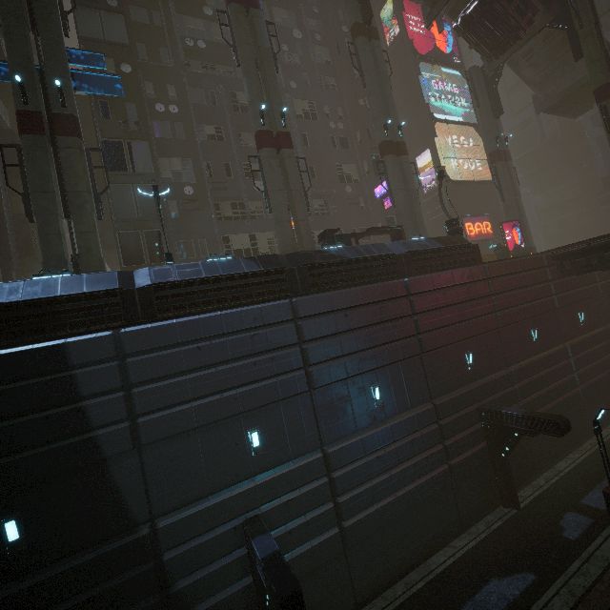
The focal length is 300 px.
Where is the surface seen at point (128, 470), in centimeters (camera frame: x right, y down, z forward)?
(-534, 499, 921)

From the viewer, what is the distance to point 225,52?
2500 centimetres

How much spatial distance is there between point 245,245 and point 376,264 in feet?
39.6

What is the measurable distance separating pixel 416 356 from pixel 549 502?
31.1ft

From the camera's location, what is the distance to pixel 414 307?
1459 cm

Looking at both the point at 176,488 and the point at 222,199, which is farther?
the point at 222,199

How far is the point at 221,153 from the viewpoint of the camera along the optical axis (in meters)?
23.6

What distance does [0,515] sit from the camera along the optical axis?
7.95 metres

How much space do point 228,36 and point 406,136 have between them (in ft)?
68.5

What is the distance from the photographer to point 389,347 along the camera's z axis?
1362cm

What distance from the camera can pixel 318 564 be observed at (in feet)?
36.0

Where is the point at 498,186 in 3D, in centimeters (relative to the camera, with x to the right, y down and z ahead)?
(1713, -1048, 2694)

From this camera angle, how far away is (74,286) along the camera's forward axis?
983 centimetres

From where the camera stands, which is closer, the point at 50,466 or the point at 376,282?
the point at 50,466

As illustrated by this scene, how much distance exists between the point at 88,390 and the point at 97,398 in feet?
1.21

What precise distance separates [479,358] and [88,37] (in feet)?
100

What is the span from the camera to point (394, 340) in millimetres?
13820

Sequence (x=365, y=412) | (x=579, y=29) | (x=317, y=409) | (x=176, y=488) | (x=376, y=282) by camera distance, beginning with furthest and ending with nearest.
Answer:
(x=579, y=29) → (x=376, y=282) → (x=365, y=412) → (x=317, y=409) → (x=176, y=488)

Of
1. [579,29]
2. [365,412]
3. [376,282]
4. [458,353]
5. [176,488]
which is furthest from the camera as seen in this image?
[579,29]

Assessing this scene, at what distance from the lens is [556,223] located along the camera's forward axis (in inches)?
1945

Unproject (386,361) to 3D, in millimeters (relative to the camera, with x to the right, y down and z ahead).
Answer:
(3590, 2499, 13438)

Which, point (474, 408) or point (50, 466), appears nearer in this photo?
point (50, 466)

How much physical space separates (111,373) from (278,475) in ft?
21.4
